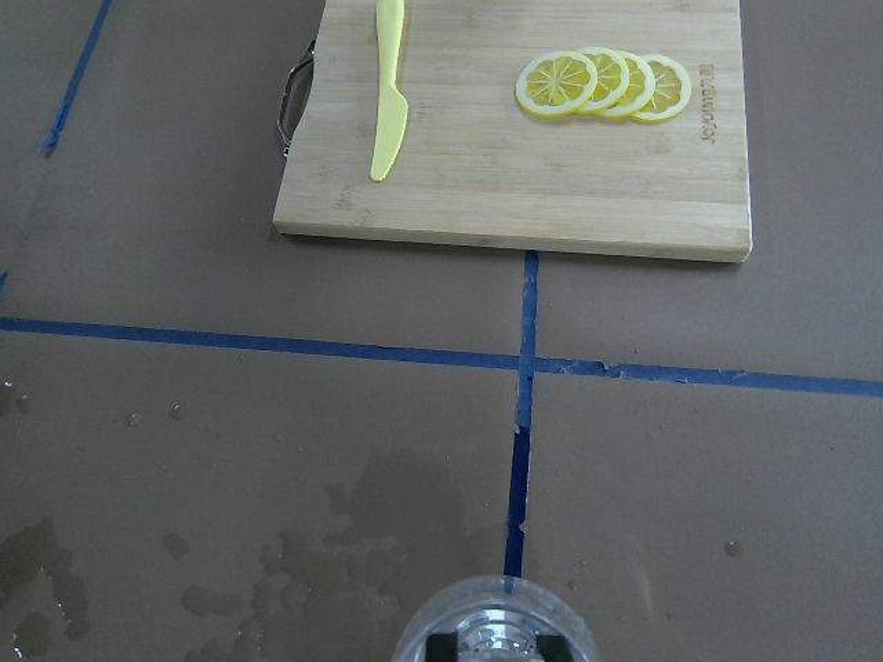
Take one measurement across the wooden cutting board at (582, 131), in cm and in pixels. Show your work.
Actual size ≈ 32.6 cm
Endpoints: (297, 131), (744, 131)
Size in pixels = 744 - 297 = 447 px
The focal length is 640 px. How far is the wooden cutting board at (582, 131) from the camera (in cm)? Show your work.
Distance from the camera = focal length × actual size / size in pixels = 640 × 32.6 / 447 = 46.7 cm
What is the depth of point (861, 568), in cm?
36.0
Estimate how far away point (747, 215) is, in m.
0.427
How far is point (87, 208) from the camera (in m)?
0.500
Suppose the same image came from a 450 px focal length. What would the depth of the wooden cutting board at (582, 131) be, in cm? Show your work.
Distance from the camera = focal length × actual size / size in pixels = 450 × 32.6 / 447 = 32.8 cm
